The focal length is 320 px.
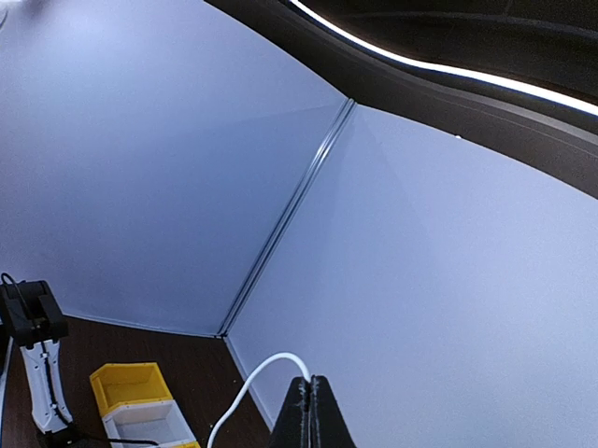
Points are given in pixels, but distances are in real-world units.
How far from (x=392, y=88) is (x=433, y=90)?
1.013 feet

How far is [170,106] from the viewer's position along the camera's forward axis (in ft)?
2.30

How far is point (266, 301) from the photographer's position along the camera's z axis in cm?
100.3

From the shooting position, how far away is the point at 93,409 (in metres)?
0.54

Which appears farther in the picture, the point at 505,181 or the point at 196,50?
the point at 196,50

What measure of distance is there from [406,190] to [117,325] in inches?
36.15

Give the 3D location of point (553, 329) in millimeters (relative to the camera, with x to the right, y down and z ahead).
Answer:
(437, 187, 412)

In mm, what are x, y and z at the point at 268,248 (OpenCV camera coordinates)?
(-116, 89, 1052)

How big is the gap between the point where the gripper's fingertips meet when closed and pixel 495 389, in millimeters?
564

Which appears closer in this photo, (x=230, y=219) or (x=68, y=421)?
(x=68, y=421)

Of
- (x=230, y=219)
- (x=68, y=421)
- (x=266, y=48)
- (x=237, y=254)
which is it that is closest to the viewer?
(x=68, y=421)

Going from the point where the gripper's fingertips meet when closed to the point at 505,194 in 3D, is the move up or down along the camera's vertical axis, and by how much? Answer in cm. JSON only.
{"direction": "up", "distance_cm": 11.0}

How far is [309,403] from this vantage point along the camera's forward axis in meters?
0.08

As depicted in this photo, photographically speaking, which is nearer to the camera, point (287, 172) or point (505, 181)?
point (505, 181)

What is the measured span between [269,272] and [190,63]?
680 millimetres

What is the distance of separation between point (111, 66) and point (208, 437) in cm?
93.0

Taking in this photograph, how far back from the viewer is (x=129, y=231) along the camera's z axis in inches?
31.04

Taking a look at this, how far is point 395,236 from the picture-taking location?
0.72m

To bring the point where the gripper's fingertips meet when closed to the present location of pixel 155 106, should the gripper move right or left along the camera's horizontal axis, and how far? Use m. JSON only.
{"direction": "left", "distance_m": 0.361}

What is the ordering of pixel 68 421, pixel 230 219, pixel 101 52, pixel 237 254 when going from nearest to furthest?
pixel 68 421
pixel 101 52
pixel 230 219
pixel 237 254

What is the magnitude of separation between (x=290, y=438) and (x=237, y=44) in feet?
2.73

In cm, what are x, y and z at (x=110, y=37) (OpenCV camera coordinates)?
(-43.8, -41.8, 54.4)

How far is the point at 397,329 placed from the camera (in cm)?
65.0

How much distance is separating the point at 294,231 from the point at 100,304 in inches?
26.45

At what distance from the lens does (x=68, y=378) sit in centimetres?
55.8

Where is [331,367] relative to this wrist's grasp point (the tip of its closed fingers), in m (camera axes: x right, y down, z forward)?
(0.068, 0.313, 0.651)

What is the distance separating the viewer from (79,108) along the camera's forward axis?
0.58m
